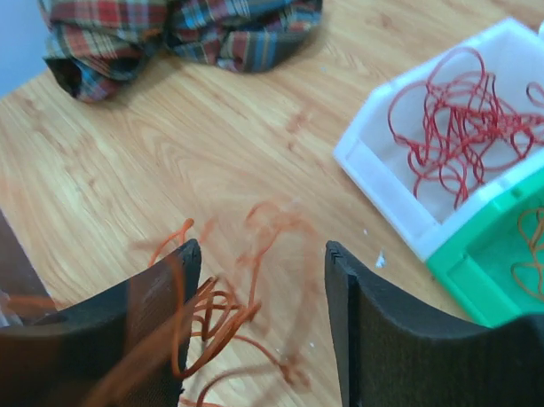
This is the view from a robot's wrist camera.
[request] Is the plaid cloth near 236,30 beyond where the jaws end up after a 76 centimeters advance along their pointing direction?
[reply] No
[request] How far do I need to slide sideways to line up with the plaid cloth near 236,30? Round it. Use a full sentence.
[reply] The left/right gap between the gripper fingers and the plaid cloth near 236,30 measures 0.04 meters to the left.
